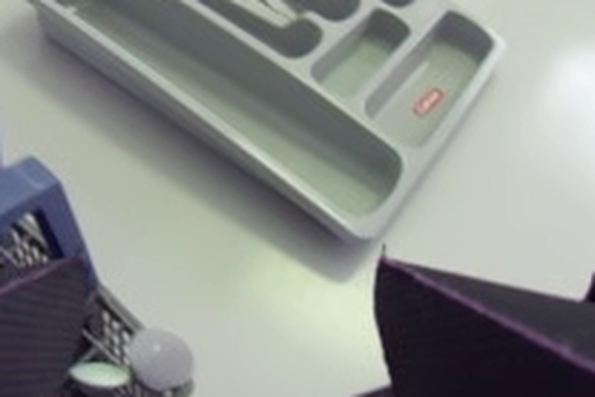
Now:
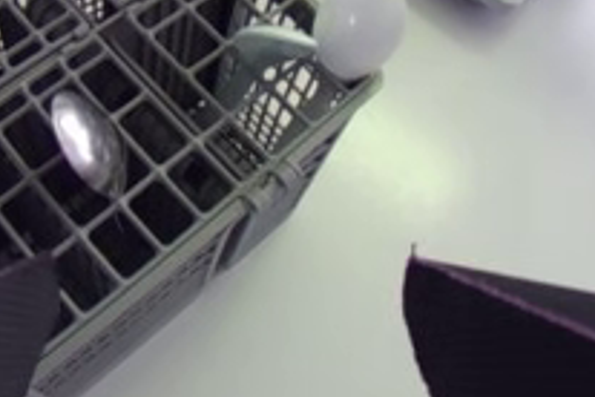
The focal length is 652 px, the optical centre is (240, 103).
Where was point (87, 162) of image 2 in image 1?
out of view
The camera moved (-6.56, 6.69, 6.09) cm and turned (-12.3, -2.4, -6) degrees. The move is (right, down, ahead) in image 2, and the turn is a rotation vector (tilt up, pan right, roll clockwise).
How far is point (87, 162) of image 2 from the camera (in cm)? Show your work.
Same point in image 1: out of view, so can't triangulate
Depth: about 16.4 cm
